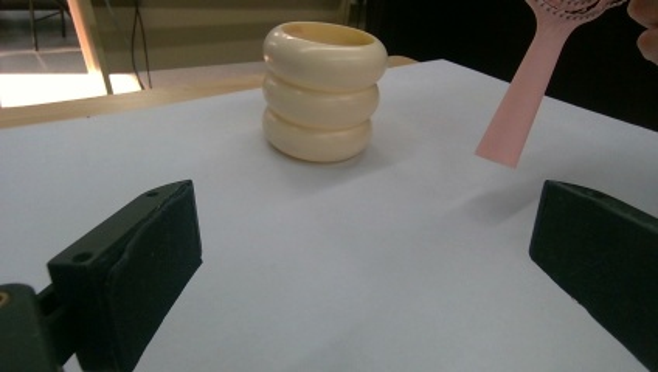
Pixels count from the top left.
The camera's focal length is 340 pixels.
Q1. What is the depth value of the spot at pixel [188, 152], in mm?
A1. 286 millimeters from the camera.

Q2. How far is the spot at pixel [478, 237] away from the spot at pixel [593, 242], in mm?
A2. Close to 175 millimeters.

Q3. What depth does the camera see the spot at pixel [593, 242] at, in mm?
A3. About 75 millimeters.

Q4. Does the spot at pixel [259, 244] lie farther from the camera than the spot at pixel [214, 146]? Reply YES or NO.
A4. NO

